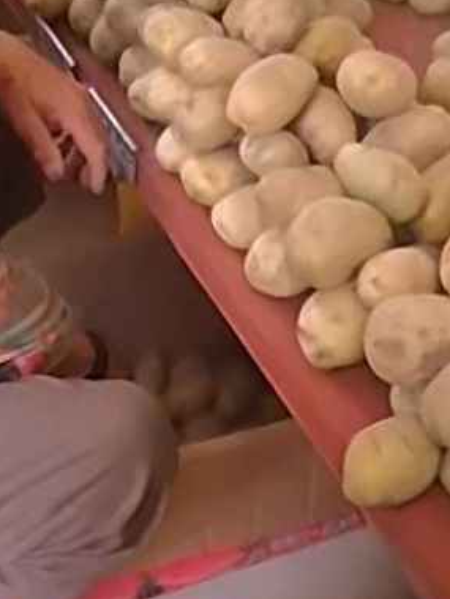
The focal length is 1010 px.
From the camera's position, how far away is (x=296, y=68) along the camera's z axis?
790mm

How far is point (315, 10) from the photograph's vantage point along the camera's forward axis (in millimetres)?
859

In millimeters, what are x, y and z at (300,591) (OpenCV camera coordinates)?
(78, 297, 1063)

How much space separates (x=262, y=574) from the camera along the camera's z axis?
1083 mm

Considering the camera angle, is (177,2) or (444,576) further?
(177,2)

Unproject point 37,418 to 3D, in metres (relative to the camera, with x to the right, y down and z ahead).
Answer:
(-0.133, 0.083, 0.731)

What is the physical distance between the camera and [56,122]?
83.9cm

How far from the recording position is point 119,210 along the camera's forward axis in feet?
3.991

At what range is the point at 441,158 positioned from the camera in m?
0.785

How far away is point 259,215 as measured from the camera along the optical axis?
0.788 metres

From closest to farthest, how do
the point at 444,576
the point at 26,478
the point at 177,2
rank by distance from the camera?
the point at 444,576, the point at 26,478, the point at 177,2

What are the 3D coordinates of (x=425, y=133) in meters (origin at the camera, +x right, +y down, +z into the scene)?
(0.156, -0.130, 0.781)

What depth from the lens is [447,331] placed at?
2.141ft

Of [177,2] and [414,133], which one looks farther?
[177,2]

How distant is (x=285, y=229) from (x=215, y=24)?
0.695ft

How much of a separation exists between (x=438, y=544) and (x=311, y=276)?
20.3 centimetres

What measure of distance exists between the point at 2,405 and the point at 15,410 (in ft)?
0.040

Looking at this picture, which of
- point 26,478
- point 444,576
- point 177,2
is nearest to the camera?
point 444,576

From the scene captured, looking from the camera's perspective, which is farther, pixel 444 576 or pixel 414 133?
pixel 414 133

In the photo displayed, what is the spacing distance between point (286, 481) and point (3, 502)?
0.300 meters

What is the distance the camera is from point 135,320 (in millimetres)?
1365

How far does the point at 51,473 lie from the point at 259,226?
244mm

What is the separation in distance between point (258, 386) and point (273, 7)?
489mm
